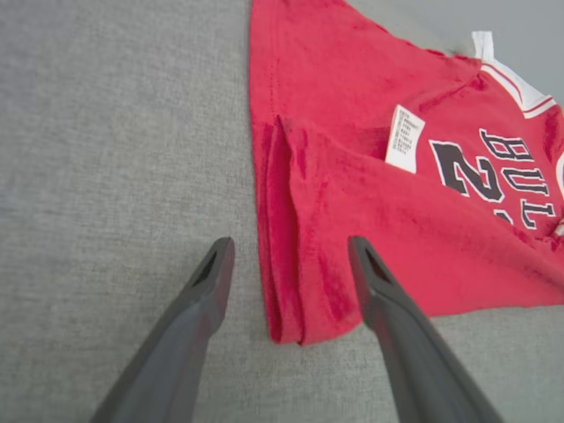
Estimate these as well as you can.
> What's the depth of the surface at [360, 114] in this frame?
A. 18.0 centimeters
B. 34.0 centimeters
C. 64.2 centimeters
A. 18.0 centimeters
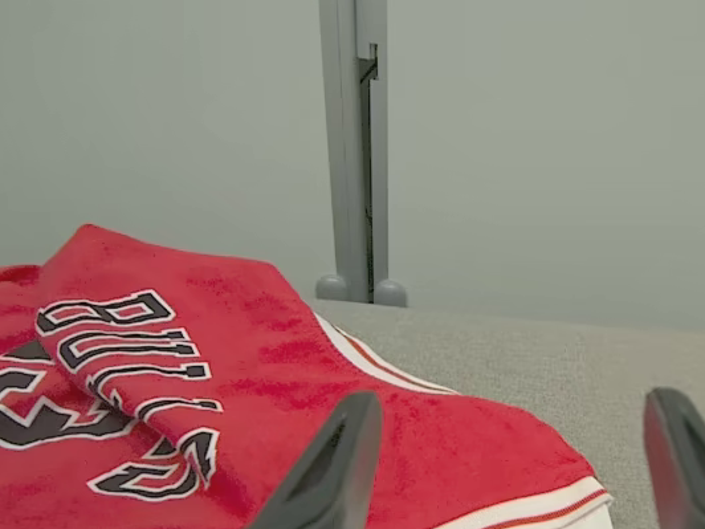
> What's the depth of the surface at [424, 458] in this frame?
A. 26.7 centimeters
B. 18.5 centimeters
A. 26.7 centimeters
